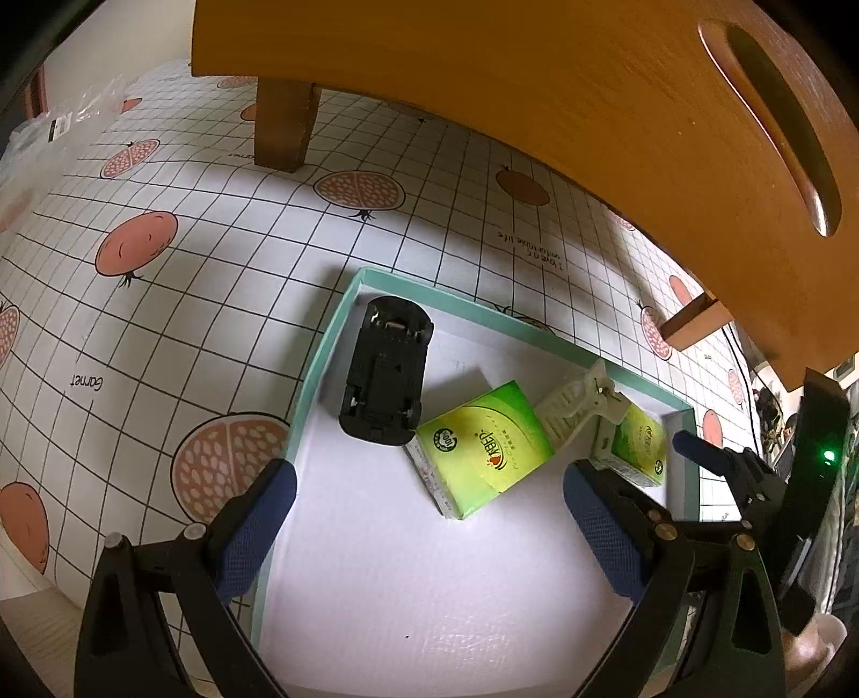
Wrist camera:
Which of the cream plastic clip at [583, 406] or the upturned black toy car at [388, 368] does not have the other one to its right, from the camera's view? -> The cream plastic clip
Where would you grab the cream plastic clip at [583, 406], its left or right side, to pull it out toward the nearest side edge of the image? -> Right
